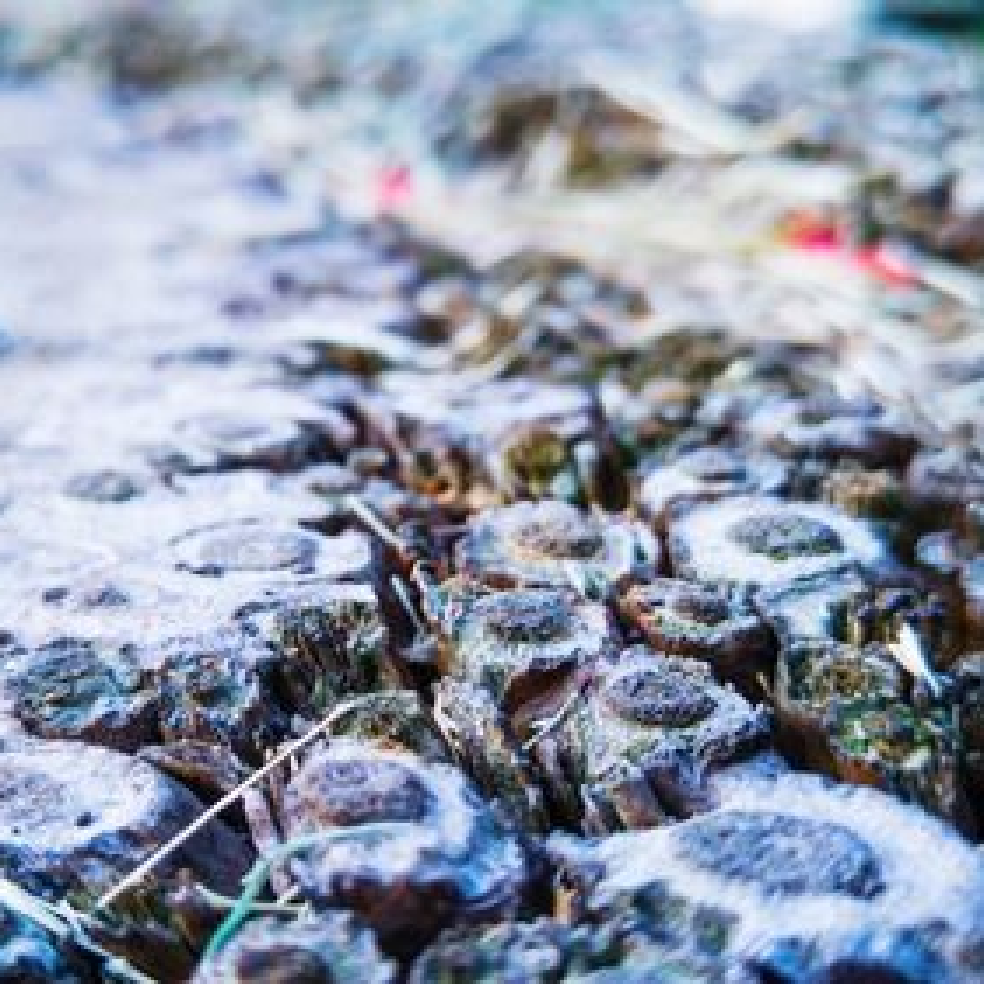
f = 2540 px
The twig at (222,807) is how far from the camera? Around 0.132 meters.
